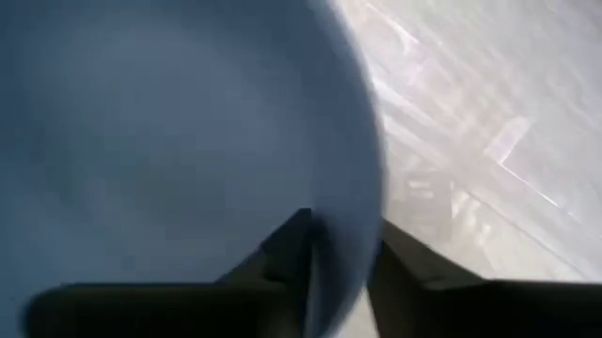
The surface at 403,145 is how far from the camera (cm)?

Roughly 14.2cm.

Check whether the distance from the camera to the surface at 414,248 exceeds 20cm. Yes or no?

No.

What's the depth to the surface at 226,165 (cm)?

The surface at 226,165 sits about 14.3cm away.

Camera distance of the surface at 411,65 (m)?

Around 0.139m.

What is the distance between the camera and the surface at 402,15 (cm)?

I'd estimate 13.8cm.

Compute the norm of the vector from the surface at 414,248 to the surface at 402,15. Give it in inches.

Looks like 4.4in.

